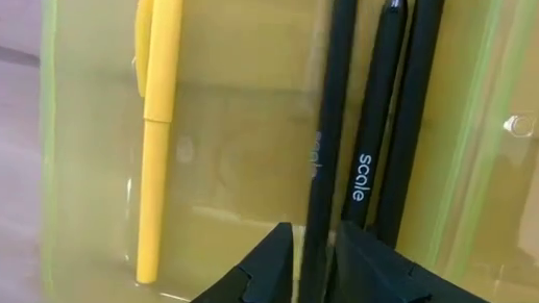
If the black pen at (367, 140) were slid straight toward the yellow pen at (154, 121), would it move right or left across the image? left
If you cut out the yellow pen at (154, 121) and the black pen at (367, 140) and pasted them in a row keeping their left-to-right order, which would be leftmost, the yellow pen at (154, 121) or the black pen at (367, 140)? the yellow pen
